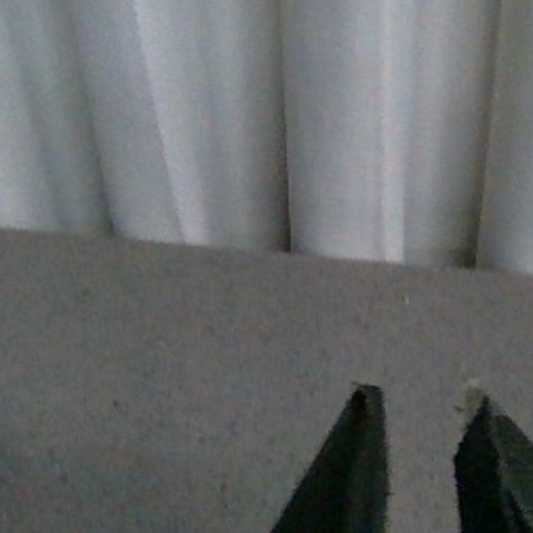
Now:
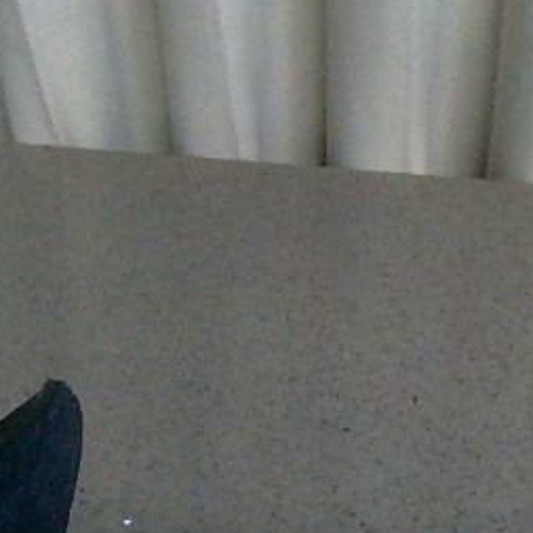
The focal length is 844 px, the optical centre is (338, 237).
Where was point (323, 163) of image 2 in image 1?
[285, 248]
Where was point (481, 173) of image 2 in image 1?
[469, 260]
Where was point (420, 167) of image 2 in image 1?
[397, 253]
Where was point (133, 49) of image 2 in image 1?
[58, 116]
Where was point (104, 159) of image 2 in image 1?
[28, 242]
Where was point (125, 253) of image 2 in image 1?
[32, 385]
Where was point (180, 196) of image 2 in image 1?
[109, 297]
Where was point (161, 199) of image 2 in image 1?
[86, 301]
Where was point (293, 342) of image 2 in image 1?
[224, 527]
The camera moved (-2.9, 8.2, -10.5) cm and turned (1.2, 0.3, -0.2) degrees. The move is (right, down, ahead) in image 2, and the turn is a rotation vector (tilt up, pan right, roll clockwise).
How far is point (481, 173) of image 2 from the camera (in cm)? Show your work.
Same point in image 1: (469, 260)
Lens distortion: small
Corrected for the turn = (469, 260) rotated by (-1.2, -0.3, 0.2) degrees = (464, 278)
Disparity in y = 278 − 173 = 105 px
Pixels from centre = 278 − 237 = 41 px
Depth = (focal length × move down − pixels from centre × move ahead) ÷ disparity = (844 × 8.2 − 41 × (-10.5)) ÷ 105 = (6920.8 − (-430.5)) ÷ 105 = 7351.3 ÷ 105 = 70.0 cm
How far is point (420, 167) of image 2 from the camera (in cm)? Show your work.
Same point in image 1: (397, 253)
Lens distortion: small
Corrected for the turn = (397, 253) rotated by (-1.2, -0.3, 0.2) degrees = (393, 271)
Disparity in y = 271 − 167 = 104 px
Pixels from centre = 271 − 237 = 34 px
Depth = (focal length × move down − pixels from centre × move ahead) ÷ disparity = (844 × 8.2 − 34 × (-10.5)) ÷ 104 = (6920.8 − (-357)) ÷ 104 = 7277.8 ÷ 104 = 70.0 cm
